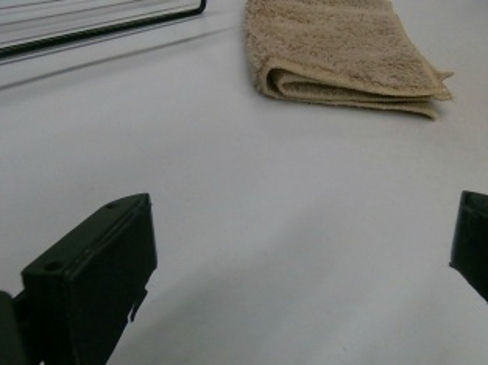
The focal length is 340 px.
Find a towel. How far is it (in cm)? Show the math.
Pixel: (332, 55)
Opposite edges: (246, 38), (427, 61)
Size in pixels = √((427 - 246)² + (61 - 38)²) = 182 px
Actual size ≈ 12.3 cm
Depth = focal length · actual size / size in pixels = 340 · 12.3 / 182 = 23.0 cm
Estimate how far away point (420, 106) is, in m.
0.218
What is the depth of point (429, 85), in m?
0.212
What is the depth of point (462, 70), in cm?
27.1
